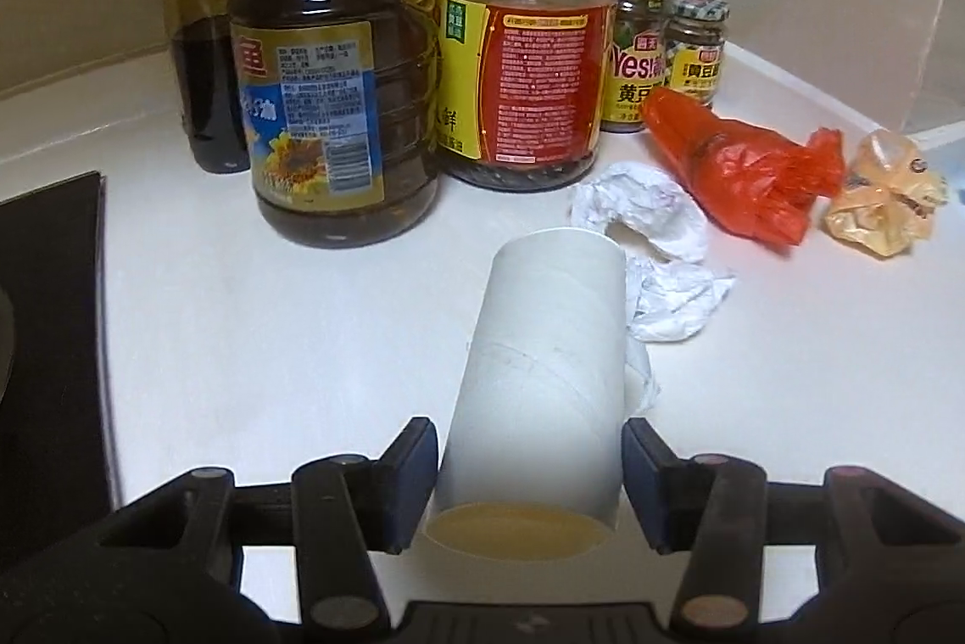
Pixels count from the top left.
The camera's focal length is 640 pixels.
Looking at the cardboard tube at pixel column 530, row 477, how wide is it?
4.1 cm
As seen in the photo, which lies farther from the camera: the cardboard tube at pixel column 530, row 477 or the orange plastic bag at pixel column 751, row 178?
the orange plastic bag
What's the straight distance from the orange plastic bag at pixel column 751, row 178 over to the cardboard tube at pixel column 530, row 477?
27.7 cm
